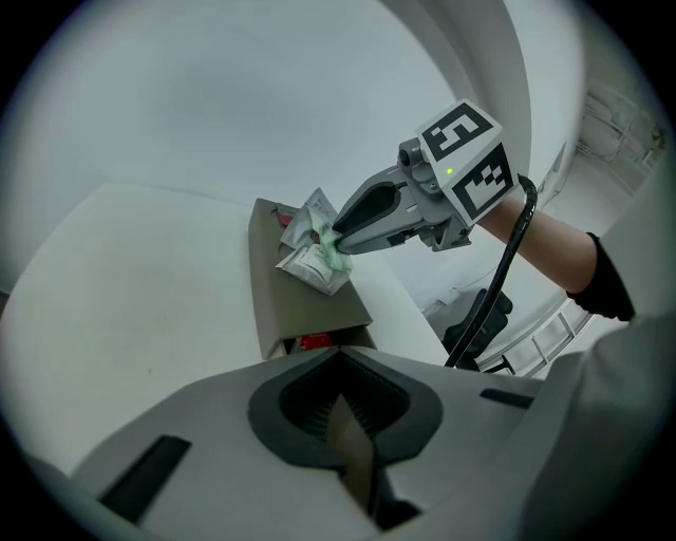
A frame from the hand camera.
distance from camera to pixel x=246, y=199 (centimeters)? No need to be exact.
32 centimeters
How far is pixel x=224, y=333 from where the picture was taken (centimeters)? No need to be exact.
15 centimeters
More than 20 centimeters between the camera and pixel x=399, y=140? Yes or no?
yes
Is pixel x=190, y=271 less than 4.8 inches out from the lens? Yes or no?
no
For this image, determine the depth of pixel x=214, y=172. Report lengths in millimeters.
250 millimeters
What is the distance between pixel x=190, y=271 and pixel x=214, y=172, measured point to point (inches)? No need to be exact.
9 inches
